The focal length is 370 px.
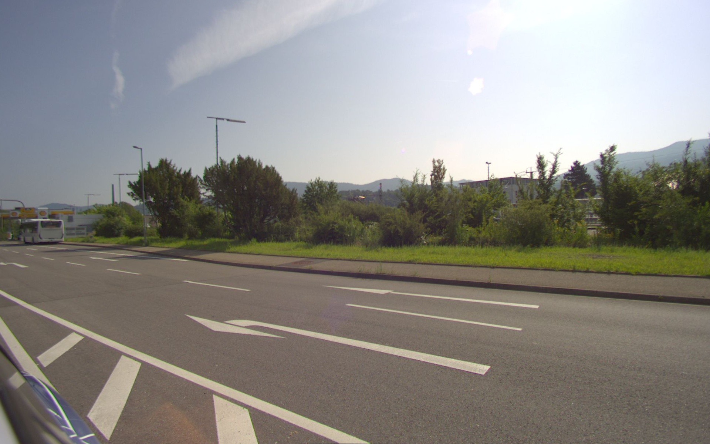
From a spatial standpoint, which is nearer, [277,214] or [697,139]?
[697,139]

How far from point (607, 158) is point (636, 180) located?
1767 mm

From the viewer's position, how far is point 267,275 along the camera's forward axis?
12.1 metres

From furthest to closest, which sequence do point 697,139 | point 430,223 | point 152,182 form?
point 152,182
point 430,223
point 697,139

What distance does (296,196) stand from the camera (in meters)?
25.0

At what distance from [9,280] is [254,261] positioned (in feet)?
26.1

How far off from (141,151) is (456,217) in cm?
2627

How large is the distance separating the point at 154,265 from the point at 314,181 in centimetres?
3529

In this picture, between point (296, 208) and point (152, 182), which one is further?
point (152, 182)

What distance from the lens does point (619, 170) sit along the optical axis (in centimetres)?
1577

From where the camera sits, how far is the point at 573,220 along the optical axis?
54.7 feet

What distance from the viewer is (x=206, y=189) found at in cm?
2530

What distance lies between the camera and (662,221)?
557 inches

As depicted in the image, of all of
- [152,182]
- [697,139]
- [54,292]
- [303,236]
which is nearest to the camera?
[54,292]

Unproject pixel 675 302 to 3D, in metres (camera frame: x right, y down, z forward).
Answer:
(5.92, 1.45, 6.70)

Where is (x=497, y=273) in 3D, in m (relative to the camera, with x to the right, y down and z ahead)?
(3.93, 1.37, 9.80)

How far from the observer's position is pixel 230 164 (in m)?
25.8

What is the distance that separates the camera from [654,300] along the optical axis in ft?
22.7

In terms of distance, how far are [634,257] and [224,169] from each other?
2207cm

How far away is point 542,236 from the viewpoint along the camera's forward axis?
576 inches

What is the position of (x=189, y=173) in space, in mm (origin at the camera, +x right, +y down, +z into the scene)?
(-15299, -4381, 35242)

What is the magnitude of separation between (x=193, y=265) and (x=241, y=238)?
8.12m

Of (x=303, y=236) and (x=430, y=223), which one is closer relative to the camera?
(x=430, y=223)
